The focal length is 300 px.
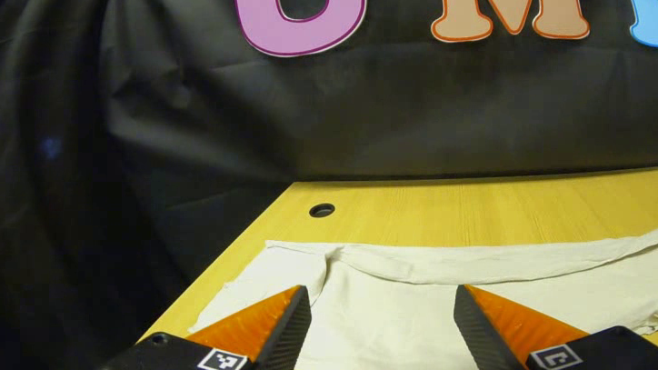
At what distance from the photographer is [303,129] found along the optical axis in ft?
1.939

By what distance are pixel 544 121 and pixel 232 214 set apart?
78.1 cm

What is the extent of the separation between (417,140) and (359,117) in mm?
124

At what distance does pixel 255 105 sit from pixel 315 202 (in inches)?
10.52

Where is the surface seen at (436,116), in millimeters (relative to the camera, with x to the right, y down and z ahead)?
(198, -144, 499)

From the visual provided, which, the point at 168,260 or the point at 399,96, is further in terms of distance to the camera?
the point at 168,260

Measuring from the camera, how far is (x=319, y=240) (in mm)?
491

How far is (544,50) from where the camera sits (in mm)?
367

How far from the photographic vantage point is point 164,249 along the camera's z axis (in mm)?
789

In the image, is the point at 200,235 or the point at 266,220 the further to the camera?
the point at 200,235

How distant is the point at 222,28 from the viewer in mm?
493

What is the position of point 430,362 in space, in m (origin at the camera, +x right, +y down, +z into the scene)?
(0.085, 0.196, 0.218)

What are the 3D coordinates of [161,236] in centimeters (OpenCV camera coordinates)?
(-52.4, 18.5, 78.1)

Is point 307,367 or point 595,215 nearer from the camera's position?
point 307,367

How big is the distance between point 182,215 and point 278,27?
23.51 inches

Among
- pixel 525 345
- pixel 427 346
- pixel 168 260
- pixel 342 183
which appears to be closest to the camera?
pixel 525 345

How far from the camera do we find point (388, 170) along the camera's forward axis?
0.604 m

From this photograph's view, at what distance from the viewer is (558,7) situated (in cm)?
31.0

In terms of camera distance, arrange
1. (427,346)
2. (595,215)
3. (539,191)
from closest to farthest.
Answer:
1. (427,346)
2. (595,215)
3. (539,191)

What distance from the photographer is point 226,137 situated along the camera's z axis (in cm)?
66.1

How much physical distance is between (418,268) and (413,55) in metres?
0.391

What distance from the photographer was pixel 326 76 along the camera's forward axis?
502mm

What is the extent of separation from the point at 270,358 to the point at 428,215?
1.480ft
